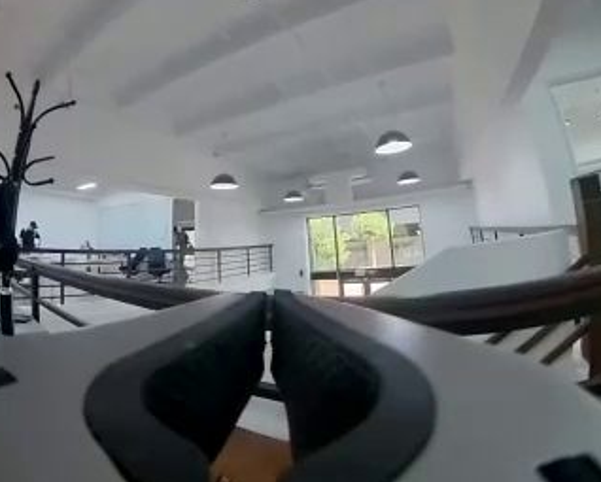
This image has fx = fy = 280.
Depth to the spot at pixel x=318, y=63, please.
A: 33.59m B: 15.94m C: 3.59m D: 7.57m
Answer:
C
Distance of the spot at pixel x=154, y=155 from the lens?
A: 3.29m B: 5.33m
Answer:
B
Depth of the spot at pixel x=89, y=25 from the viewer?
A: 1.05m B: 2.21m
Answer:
B
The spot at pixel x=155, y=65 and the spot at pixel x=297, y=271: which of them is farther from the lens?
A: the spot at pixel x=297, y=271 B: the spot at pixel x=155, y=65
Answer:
A
